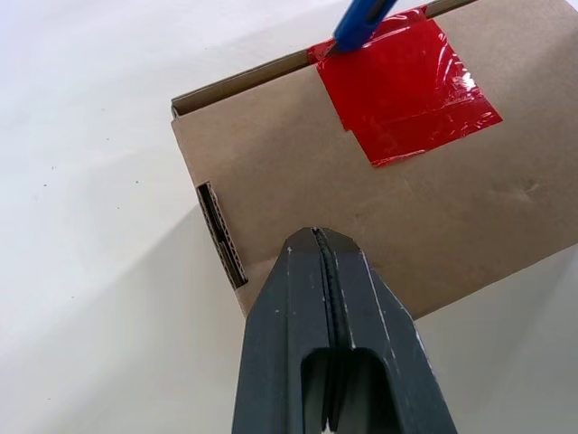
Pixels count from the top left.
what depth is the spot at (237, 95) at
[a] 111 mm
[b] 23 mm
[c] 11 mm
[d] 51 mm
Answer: [a] 111 mm
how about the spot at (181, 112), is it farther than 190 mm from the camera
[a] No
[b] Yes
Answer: [a] No
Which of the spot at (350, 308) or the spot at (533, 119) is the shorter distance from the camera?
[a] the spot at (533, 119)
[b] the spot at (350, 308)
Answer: [b] the spot at (350, 308)
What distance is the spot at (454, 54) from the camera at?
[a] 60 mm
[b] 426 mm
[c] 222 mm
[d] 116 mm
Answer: [d] 116 mm
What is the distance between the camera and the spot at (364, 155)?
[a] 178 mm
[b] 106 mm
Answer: [b] 106 mm
